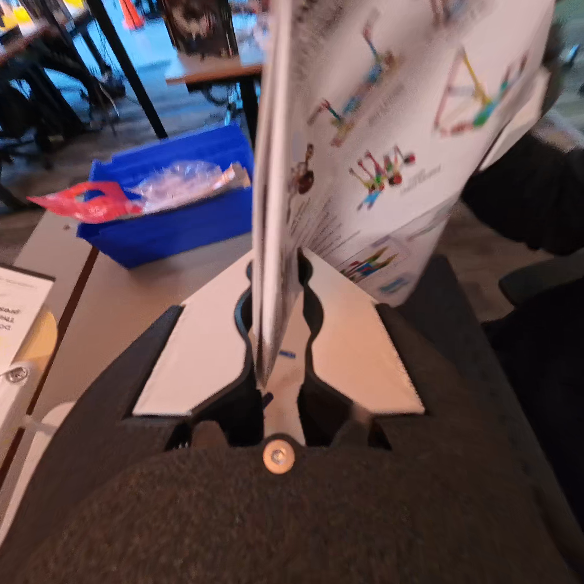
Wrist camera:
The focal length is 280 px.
Compute the norm of the vector from the red bag at x=88, y=201 to the booklet at x=377, y=136.
about 48.8 centimeters
How far is point x=361, y=63 from point x=524, y=462?
about 35.9 centimeters
Distance of point x=251, y=105 relative to point x=548, y=129?
about 188.5 centimeters
Camera-to-booklet at x=377, y=136 range?
about 12.9 centimeters
